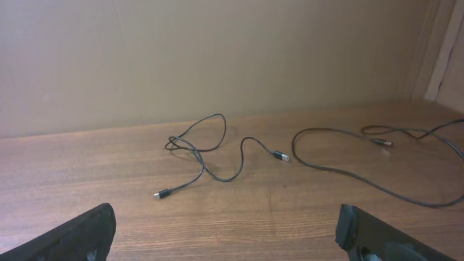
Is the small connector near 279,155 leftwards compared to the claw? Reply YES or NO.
NO
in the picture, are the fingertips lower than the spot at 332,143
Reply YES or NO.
YES.
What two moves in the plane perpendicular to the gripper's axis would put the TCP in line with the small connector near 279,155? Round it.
Shift 9 cm to the right and 15 cm down.
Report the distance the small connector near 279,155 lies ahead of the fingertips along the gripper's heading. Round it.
30 cm in the pointing direction.
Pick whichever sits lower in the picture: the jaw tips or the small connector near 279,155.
In the picture, the jaw tips appear lower than the small connector near 279,155.
